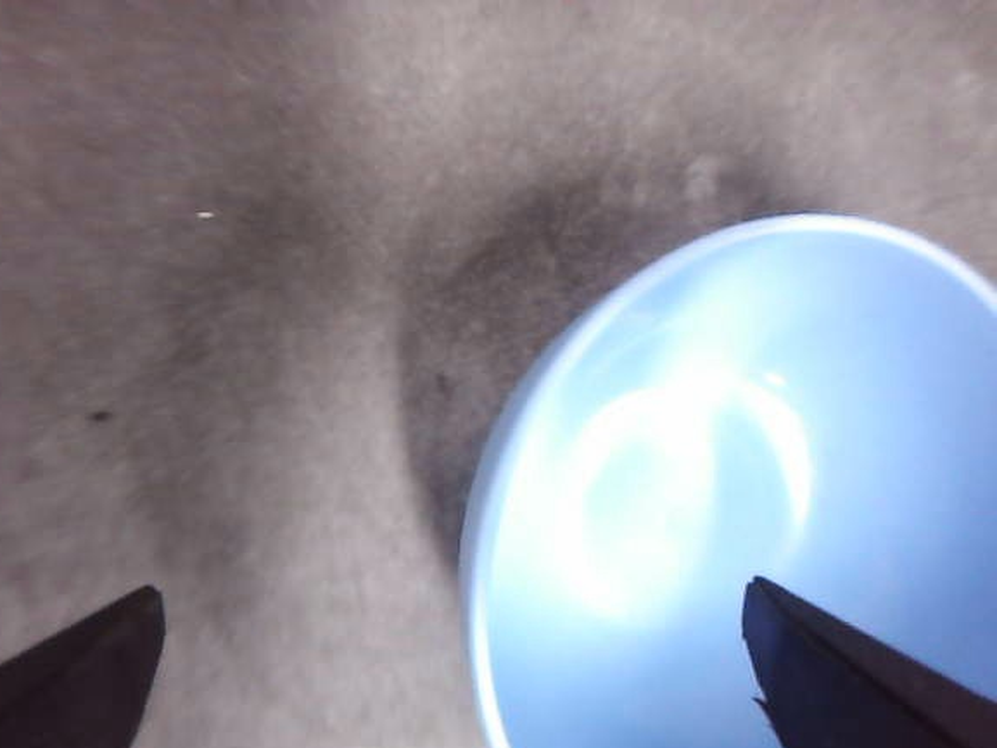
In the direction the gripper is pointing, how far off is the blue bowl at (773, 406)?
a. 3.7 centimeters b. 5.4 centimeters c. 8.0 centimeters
c.
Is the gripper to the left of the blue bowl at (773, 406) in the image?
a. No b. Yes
b.
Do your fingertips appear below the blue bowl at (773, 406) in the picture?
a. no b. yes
b.
